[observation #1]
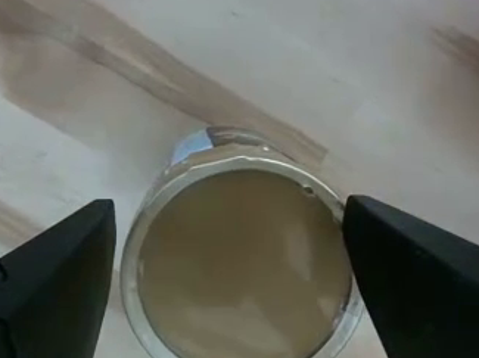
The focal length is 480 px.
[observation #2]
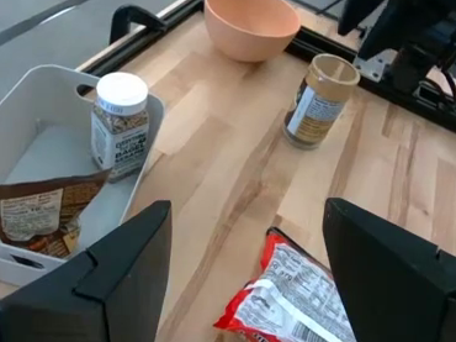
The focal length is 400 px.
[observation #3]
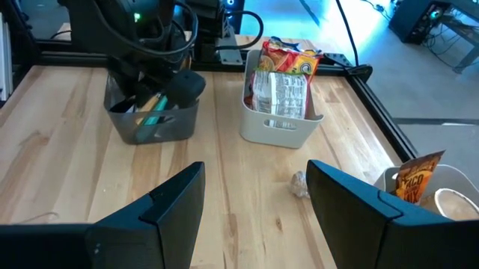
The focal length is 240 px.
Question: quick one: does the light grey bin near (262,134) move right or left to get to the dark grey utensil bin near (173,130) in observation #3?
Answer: left

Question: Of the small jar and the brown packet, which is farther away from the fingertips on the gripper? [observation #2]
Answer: the small jar

